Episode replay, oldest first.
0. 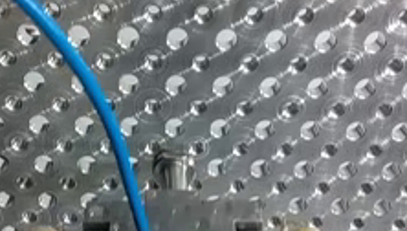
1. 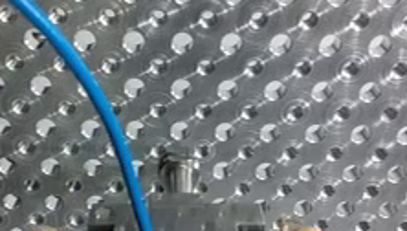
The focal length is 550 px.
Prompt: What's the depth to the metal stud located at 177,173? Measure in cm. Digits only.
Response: 24.6

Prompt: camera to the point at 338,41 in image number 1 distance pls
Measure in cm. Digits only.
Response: 23.1

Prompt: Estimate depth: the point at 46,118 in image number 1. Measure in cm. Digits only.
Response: 24.0

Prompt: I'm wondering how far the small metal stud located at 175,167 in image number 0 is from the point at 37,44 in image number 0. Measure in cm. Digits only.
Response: 7.8

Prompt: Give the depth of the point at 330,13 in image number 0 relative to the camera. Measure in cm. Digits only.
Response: 22.6

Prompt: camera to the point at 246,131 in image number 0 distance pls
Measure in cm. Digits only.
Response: 24.6

